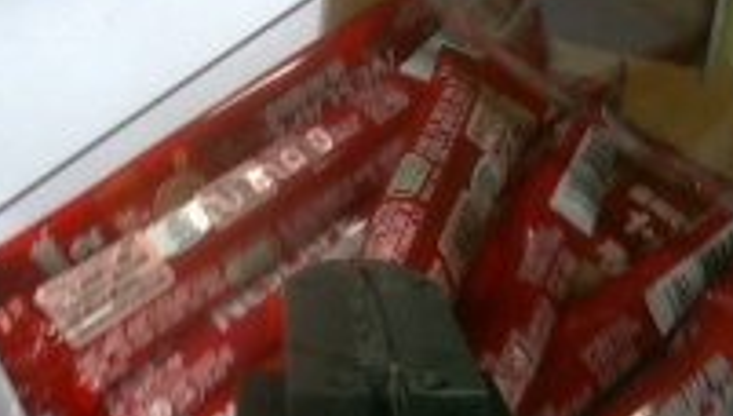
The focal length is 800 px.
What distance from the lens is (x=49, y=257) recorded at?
0.156 m

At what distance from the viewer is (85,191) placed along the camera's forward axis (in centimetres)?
16.1

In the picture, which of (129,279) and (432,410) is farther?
(129,279)

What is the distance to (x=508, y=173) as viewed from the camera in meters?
0.165

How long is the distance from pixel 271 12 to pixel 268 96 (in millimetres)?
141

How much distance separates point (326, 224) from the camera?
6.92 inches

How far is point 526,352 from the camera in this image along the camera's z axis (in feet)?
0.471

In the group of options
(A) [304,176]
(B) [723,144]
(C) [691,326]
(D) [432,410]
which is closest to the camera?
(D) [432,410]

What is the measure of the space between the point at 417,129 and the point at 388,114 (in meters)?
0.015

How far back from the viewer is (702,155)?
0.128 meters

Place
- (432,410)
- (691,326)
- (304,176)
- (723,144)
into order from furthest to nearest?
(304,176)
(691,326)
(723,144)
(432,410)

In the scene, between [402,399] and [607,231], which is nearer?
[402,399]

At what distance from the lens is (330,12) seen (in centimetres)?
18.7

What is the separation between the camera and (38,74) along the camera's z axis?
271mm

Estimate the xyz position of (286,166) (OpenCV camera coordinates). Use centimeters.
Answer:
(-1.8, -0.9, 17.4)

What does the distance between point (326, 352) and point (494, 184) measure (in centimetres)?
8.7

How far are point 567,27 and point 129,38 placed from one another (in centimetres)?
20.0

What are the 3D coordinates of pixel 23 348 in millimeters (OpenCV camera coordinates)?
(-69, 28, 151)

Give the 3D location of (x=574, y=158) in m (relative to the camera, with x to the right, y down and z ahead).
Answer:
(0.041, -0.009, 0.164)

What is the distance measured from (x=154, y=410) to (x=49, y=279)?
35 millimetres

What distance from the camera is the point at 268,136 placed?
178mm

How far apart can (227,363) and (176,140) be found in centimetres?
4.9

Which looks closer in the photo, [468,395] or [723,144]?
[468,395]
